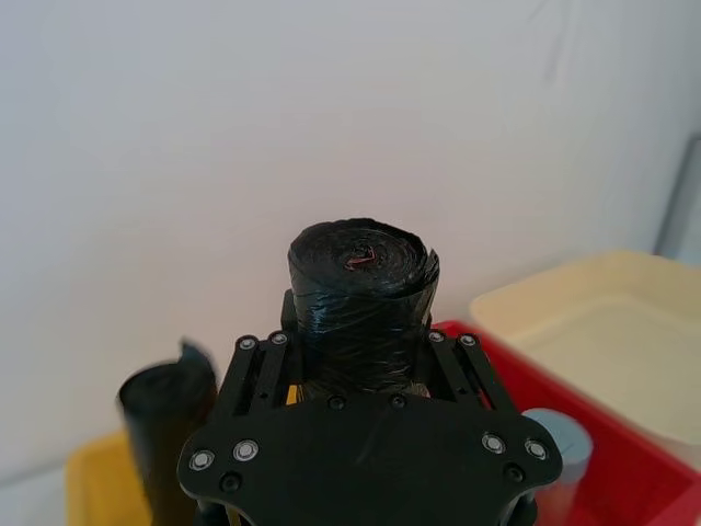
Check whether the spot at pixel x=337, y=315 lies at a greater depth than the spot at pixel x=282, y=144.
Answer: no
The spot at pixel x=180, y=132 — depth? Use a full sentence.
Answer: The z-distance from the camera to the spot at pixel x=180, y=132 is 314 millimeters.
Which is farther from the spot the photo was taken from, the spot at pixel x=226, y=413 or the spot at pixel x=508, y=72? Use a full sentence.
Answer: From the camera's viewpoint, the farther of the spot at pixel x=226, y=413 and the spot at pixel x=508, y=72 is the spot at pixel x=508, y=72.
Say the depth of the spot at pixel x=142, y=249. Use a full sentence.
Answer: The range from the camera to the spot at pixel x=142, y=249 is 328 millimeters.
